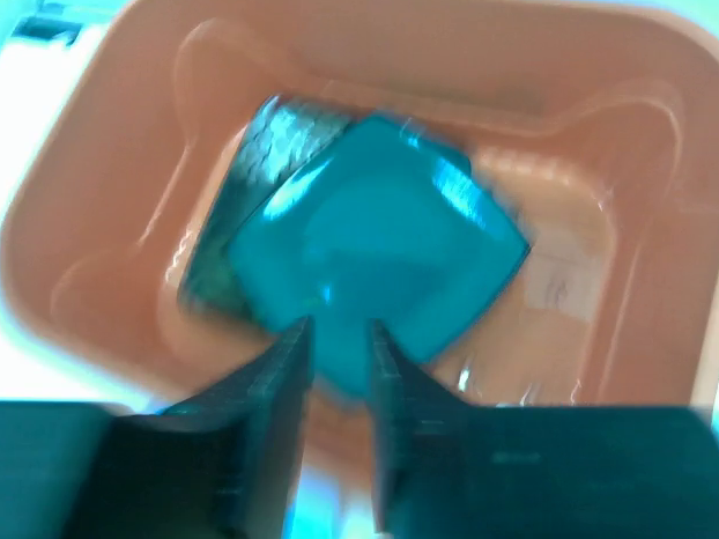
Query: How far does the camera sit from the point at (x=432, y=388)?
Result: roughly 9.0 cm
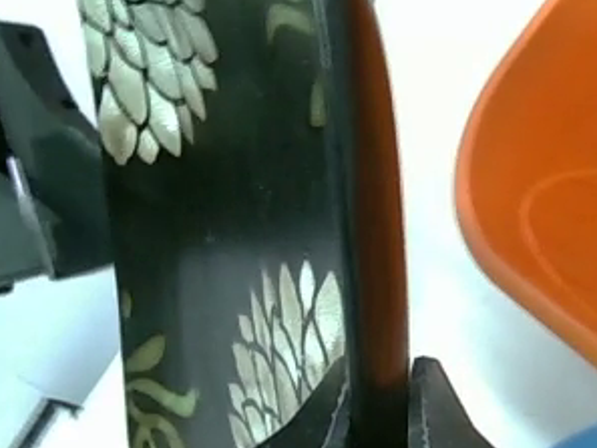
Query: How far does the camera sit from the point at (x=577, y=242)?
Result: roughly 36.2 cm
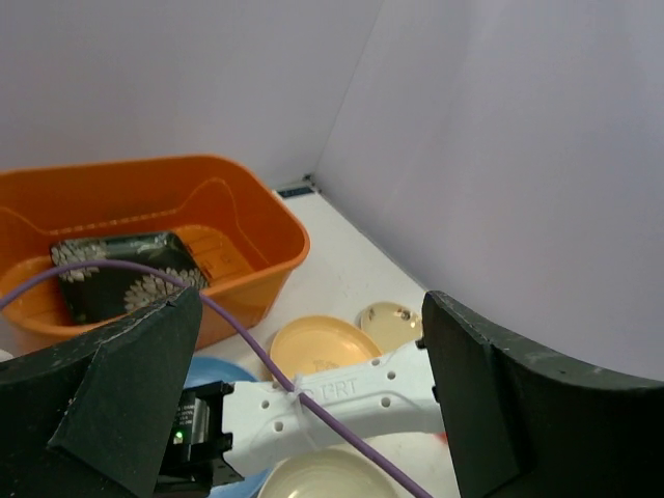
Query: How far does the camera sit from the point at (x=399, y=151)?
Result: roughly 91.8 cm
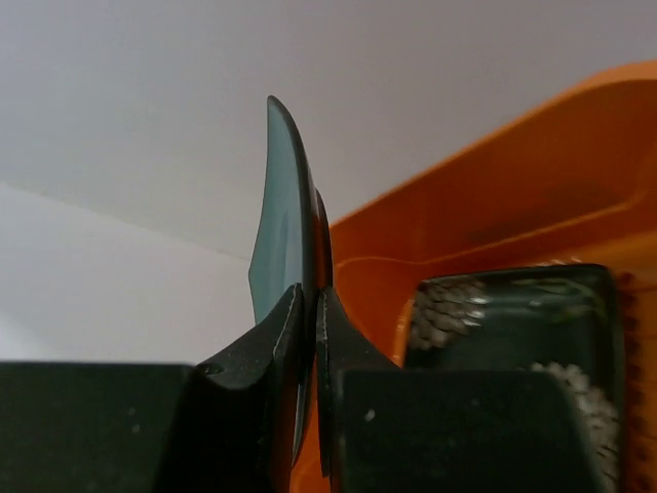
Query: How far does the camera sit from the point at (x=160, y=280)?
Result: roughly 79.2 cm
